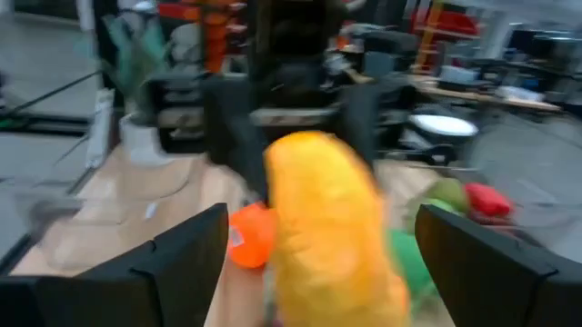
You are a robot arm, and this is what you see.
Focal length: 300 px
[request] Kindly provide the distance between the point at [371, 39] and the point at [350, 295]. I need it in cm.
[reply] Close to 237.7 cm.
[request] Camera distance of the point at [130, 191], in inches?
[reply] Depth: 18.4 in.
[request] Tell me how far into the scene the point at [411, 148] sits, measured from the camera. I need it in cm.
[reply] Roughly 77.4 cm.
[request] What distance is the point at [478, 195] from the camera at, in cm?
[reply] I'd say 49.7 cm.
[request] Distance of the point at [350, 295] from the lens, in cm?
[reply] It's about 10.1 cm away.
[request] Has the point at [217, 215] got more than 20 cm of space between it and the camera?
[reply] no
